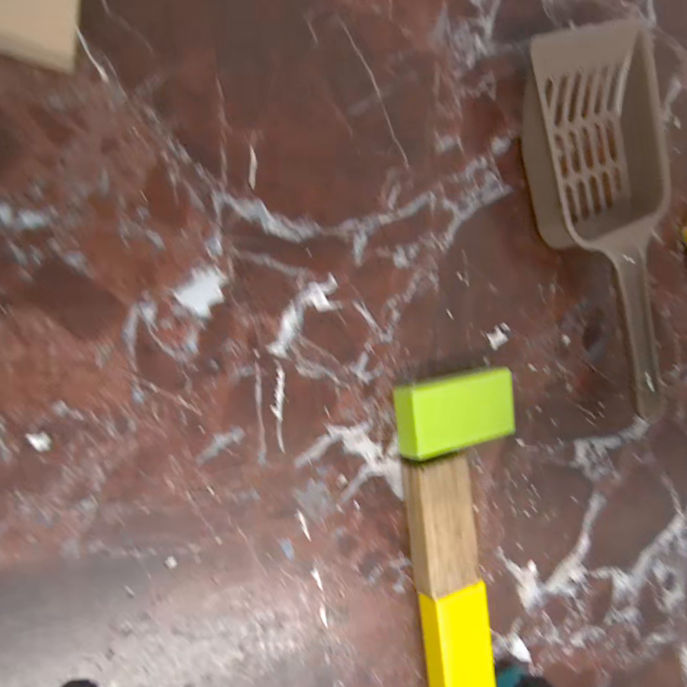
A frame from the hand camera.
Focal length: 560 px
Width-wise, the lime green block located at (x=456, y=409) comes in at 0.03 metres.
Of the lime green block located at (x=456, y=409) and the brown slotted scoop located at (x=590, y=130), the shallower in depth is the lime green block.
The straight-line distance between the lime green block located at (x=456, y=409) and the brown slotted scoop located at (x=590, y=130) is 0.18 metres.
